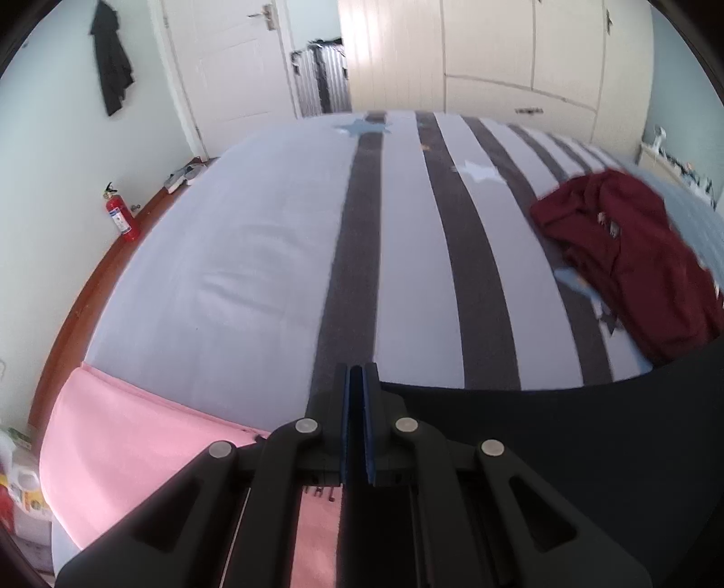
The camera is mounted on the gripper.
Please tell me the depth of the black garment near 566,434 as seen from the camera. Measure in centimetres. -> 10.4
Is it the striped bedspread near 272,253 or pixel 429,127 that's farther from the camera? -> pixel 429,127
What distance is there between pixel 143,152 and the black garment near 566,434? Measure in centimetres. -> 200.6
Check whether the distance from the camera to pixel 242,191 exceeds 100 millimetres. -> Yes.
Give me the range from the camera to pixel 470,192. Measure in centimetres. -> 28.7
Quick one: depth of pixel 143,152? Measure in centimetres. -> 116.8
